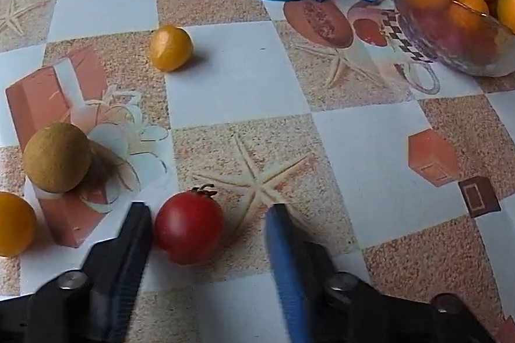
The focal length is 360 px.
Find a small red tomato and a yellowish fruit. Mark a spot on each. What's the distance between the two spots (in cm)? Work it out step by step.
Small red tomato: pixel (190, 220), depth ~ 10.7 cm
Yellowish fruit: pixel (170, 44), depth ~ 15.9 cm
Gap in the image plane ~ 6.6 cm
Depth gap = 15.9 - 10.7 = 5.2 cm
Total distance = sqrt(gap in the image plane**2 + depth gap**2) = sqrt(6.6**2 + 5.2**2) = 8.4 cm
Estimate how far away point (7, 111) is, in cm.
15.3
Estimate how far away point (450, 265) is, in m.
0.11
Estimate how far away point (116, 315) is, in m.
0.07
